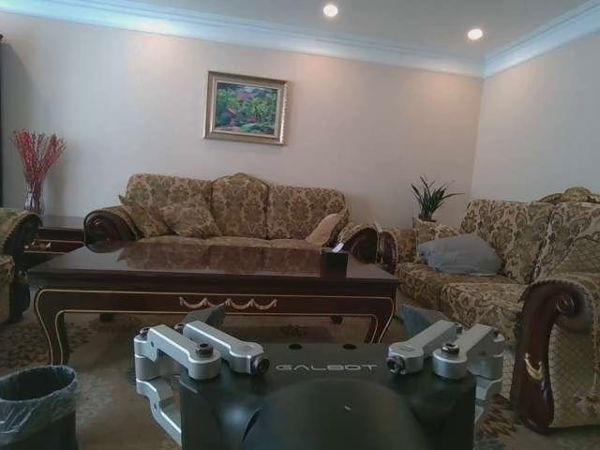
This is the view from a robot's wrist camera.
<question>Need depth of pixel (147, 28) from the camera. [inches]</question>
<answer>137.3 inches, roughly.</answer>
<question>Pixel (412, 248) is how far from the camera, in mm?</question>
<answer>Close to 2770 millimetres.</answer>
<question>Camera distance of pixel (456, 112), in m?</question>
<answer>Around 4.131 metres.</answer>
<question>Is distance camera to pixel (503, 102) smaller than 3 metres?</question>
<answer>No</answer>
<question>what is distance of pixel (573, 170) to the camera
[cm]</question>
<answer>Pixel (573, 170) sits about 299.0 centimetres away.</answer>
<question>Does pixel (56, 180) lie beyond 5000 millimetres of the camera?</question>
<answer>No</answer>
